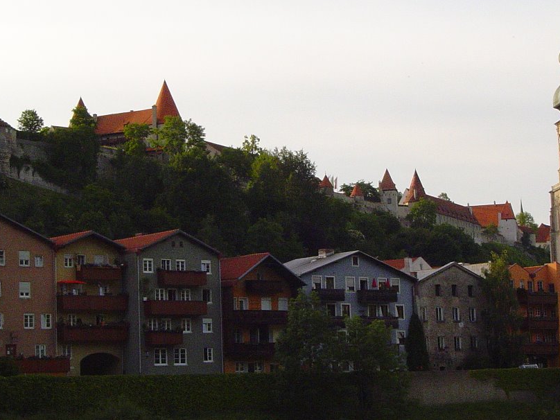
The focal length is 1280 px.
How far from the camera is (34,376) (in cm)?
6916

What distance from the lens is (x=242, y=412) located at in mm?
75387

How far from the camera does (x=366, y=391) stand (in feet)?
251

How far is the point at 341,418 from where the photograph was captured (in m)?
74.8

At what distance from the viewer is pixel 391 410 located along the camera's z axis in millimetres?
75134

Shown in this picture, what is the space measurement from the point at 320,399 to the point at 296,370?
235 cm

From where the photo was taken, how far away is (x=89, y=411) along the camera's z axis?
69324mm

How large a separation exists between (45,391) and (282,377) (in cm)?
1451

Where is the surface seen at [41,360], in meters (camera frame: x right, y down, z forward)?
(-14.19, 8.92, 76.35)

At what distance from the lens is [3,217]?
79757 millimetres

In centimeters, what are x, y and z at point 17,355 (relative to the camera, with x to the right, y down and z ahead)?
(-1574, 876, 7712)

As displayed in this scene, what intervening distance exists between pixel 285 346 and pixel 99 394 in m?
12.2

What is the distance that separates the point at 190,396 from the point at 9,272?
14.6 metres

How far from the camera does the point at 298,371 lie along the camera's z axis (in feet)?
248

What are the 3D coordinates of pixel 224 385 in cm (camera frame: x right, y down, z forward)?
(-326, 1039, 7590)

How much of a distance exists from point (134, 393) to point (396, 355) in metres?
16.3

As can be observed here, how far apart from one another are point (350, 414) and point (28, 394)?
19.1 metres

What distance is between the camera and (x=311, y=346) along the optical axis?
3004 inches
